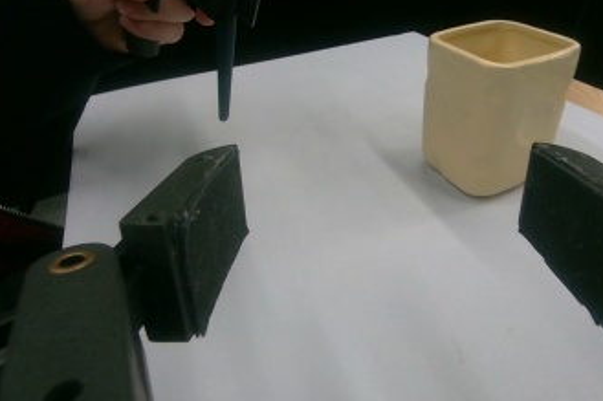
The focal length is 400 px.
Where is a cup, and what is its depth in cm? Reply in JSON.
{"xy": [488, 92], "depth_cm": 25.4}
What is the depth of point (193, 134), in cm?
41.3
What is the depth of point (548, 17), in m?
1.330
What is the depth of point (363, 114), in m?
0.435
